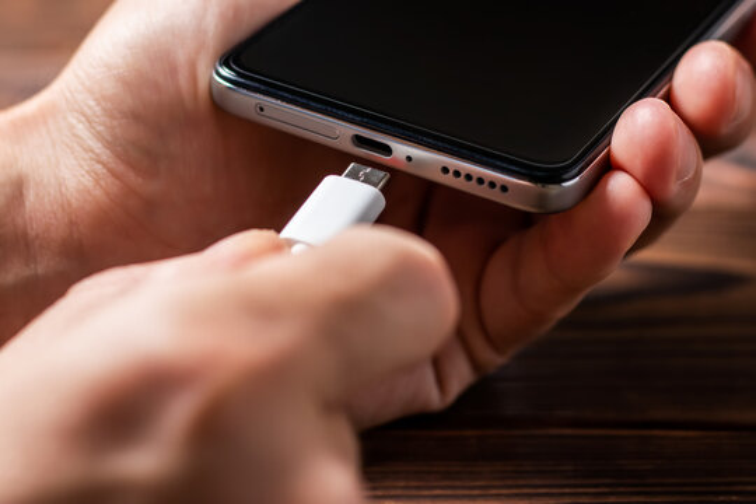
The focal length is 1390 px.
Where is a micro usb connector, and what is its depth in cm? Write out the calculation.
Pixel: (338, 207)
Endpoints: (287, 241), (388, 174)
Size in the image = sqrt((388 - 287)^2 + (241 - 174)^2) = 121 px
Real size ≈ 1.9 cm
Depth = focal length * real size / size in the image = 1390 * 1.9 / 121 = 21.8 cm
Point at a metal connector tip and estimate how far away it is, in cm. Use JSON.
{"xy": [367, 175], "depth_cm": 23.9}
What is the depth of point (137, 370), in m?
0.166
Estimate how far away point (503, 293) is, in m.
0.275
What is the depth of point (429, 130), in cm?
24.6
